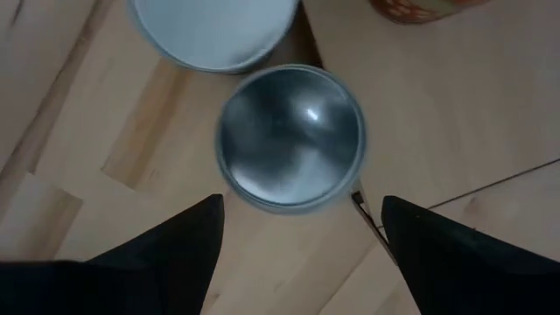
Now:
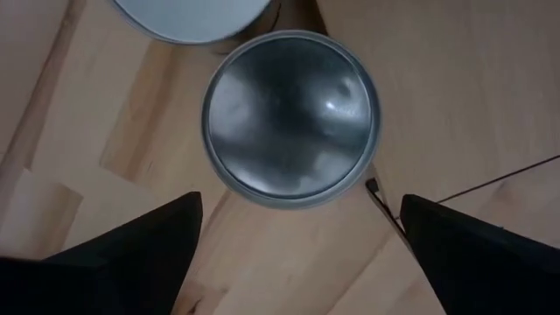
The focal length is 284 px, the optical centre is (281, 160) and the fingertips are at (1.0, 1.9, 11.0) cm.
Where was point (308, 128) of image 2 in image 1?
[304, 143]
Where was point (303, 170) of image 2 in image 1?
[299, 180]
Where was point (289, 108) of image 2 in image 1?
[288, 125]
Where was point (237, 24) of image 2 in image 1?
[249, 55]
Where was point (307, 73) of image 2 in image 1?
[305, 96]
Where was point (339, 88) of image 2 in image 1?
[332, 110]
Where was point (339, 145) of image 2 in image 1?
[331, 159]
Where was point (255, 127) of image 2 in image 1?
[258, 141]
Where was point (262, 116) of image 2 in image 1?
[264, 132]
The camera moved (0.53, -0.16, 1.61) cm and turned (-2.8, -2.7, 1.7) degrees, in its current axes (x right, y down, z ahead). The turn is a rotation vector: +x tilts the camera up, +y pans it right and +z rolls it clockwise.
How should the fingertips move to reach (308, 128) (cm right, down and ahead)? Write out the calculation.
In image 1: (304, 143)
Lens distortion: small, but there's too little parallax to triangulate reliably
Depth by eye ~ 10.1 cm
Right of the camera = (x - centre x) * depth / focal length = (308 - 281) * 10.1 / 284 = 1.0 cm
Down from the camera = (y - centre y) * depth / focal length = (128 - 160) * 10.1 / 284 = -1.1 cm
From the fingertips = (right, down, depth) - fingertips = (1.0, -1.1, 10.1) - (1.0, 1.9, 11.0) = (0.0, -3.0, -0.9) cm
Between the fingers? no
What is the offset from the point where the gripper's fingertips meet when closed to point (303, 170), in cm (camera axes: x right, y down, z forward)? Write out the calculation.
In image 1: (299, 180)
Lens distortion: small
Corrected for the turn = (299, 180) rotated by (2.8, 2.7, -1.7) degrees = (313, 165)
Shift in x = 313 - 303 = 10 px
Pixels from centre = 313 - 281 = 32 px
Depth = (focal length * move right - pixels from centre * move ahead) / shift = (284 * 0.53 - 32 * 1.61) / 10 = (150.52 - 51.52) / 10 = 99 / 10 = 9.9 cm
Right of the camera = (x - centre x) * depth / focal length = (303 - 281) * 9.9 / 284 = 0.8 cm
Down from the camera = (y - centre y) * depth / focal length = (170 - 160) * 9.9 / 284 = 0.3 cm
From the fingertips = (right, down, depth) - fingertips = (0.8, 0.3, 9.9) - (1.0, 1.9, 11.0) = (-0.2, -1.6, -1.1) cm
Between the fingers? no
